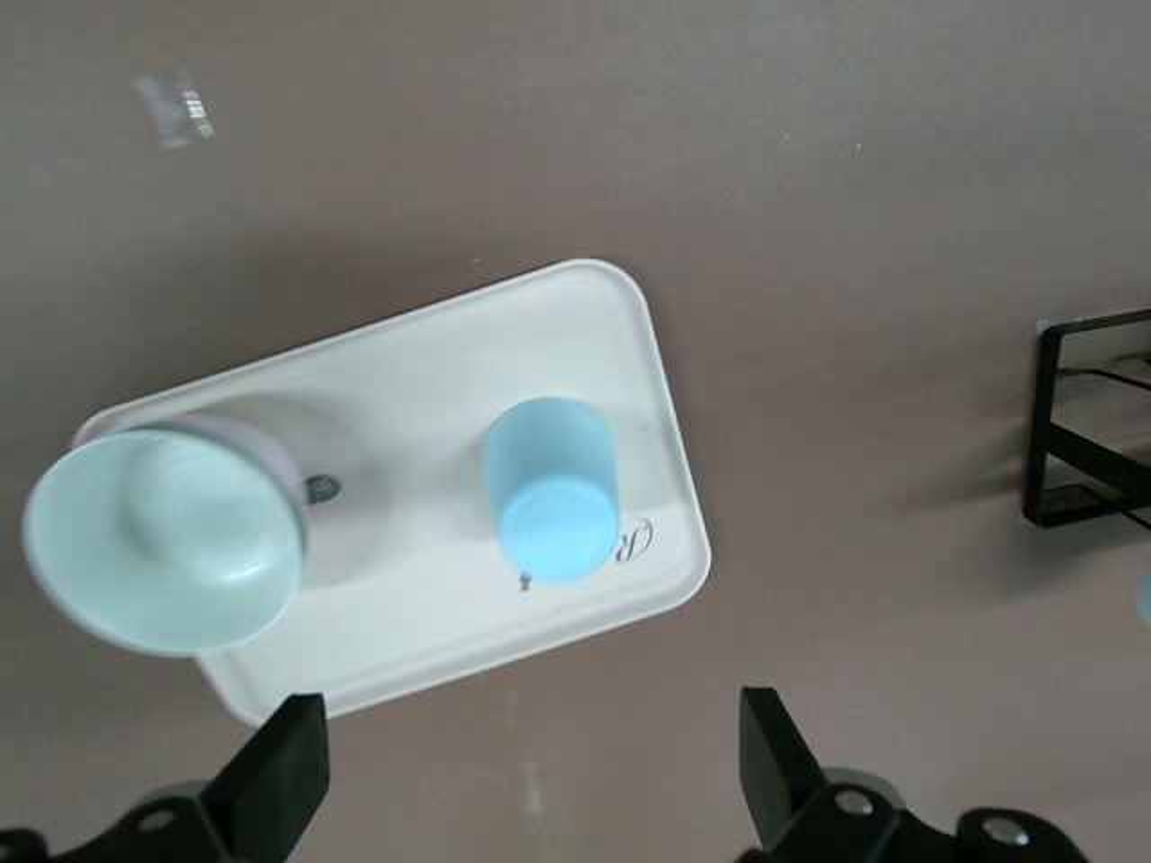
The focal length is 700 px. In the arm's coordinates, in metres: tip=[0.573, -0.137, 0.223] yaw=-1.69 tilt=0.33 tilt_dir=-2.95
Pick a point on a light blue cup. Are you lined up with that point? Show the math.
Light blue cup: pixel (549, 450)
Going straight down, the gripper lands at: (515, 386)
Offset right in the picture ≈ 0.014 m
Offset up in the picture ≈ -0.012 m
Picture right, in the arm's axes = (cos(yaw), sin(yaw)) = (cos(-1.69), sin(-1.69)) = (-0.119, -0.993)
Picture up, in the arm's axes = (-sin(yaw), cos(yaw)) = (0.993, -0.119)
Move = offset right × picture right + offset up × picture up = 0.014 × (-0.119, -0.993) + (-0.012) × (0.993, -0.119) = (-0.014, -0.012) m
Target = tip + move = (0.573, -0.137) + (-0.014, -0.012) = (0.559, -0.149) m
Length of the move = √((-0.014)² + (-0.012)²) = 0.018 m
Lined up (within 0.02 m)? 0.018 < 0.02, so yes
